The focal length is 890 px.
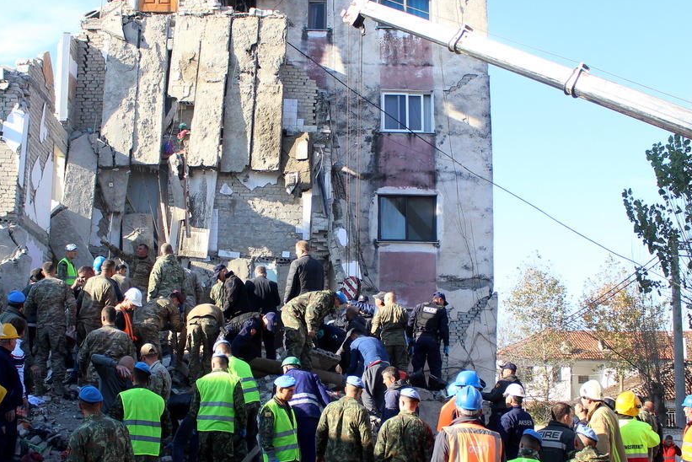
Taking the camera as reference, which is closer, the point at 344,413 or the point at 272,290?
the point at 344,413

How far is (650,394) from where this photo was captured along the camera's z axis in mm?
25960

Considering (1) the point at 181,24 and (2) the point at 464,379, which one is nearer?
(2) the point at 464,379

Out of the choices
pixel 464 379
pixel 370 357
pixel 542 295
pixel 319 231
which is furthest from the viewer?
pixel 542 295

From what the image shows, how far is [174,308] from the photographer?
12.0 meters

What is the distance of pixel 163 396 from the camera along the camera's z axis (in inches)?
361

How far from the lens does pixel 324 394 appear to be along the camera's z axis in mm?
10011

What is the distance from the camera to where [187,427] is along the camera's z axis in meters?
9.56

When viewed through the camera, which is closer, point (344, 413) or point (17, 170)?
point (344, 413)

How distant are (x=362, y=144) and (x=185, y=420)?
52.1 feet

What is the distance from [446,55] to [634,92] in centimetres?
1313

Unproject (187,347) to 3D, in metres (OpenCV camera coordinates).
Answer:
(-2.15, 1.58, 12.00)

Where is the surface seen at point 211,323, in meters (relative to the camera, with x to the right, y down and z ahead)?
(-1.77, 1.22, 11.72)

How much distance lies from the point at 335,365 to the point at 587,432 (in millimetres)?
6749

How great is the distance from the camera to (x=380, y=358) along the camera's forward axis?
11812 mm

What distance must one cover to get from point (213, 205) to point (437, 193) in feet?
22.0

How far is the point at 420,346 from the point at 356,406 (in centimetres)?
586

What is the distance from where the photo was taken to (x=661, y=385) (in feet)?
87.9

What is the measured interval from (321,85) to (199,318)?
1408 cm

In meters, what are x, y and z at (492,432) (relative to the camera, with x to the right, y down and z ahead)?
(1.19, 1.64, 7.20)

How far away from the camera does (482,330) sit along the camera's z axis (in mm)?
23715

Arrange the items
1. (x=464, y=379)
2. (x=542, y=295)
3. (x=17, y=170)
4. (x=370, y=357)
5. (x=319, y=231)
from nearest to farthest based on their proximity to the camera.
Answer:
(x=464, y=379), (x=370, y=357), (x=17, y=170), (x=319, y=231), (x=542, y=295)

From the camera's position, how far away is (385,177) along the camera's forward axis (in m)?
24.4
